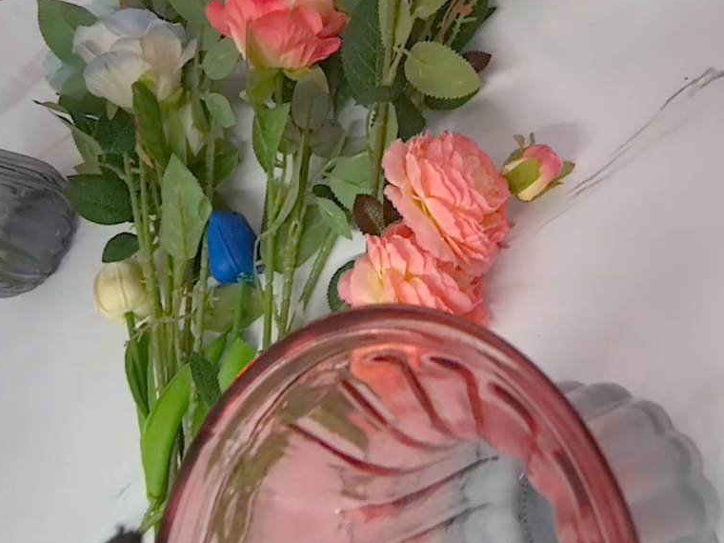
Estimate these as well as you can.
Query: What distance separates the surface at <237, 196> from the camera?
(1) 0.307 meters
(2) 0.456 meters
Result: 2
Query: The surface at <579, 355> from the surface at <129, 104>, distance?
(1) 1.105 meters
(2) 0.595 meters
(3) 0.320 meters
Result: 3
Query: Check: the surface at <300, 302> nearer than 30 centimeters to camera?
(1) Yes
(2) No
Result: 2
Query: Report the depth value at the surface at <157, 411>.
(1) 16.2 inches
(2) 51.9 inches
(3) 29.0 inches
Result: 1
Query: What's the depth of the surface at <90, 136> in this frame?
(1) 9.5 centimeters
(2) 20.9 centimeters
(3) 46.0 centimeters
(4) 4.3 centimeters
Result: 3
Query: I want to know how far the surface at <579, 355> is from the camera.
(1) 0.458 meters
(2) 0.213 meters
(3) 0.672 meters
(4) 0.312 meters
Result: 4
